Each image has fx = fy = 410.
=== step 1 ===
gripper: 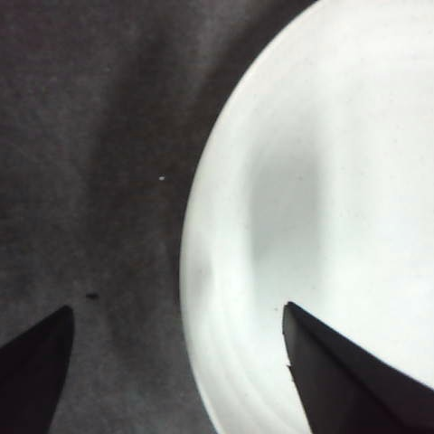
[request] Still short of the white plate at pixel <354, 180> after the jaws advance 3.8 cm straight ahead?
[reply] Yes.
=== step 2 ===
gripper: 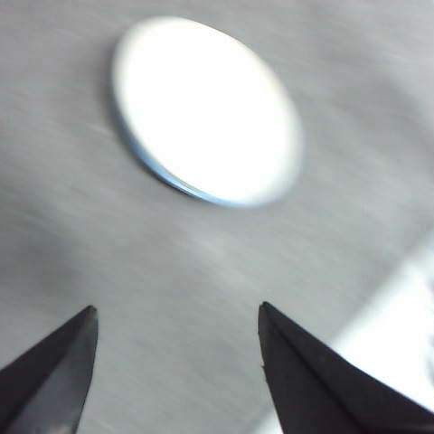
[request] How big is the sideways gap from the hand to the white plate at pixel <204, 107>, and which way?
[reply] 2.6 cm right.
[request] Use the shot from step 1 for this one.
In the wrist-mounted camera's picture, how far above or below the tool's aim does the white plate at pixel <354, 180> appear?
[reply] 2.8 cm up.
